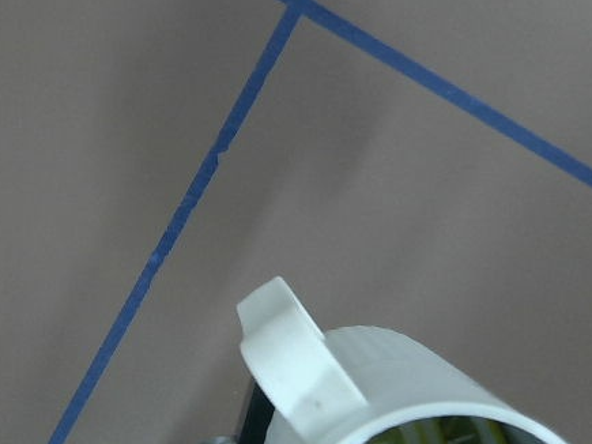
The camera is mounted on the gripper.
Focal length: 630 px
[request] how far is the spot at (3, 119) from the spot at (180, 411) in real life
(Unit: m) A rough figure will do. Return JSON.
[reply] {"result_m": 0.23}
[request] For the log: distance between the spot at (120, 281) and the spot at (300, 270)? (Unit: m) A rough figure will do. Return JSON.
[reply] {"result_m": 0.12}
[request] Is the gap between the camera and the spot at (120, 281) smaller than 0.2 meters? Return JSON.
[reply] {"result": false}
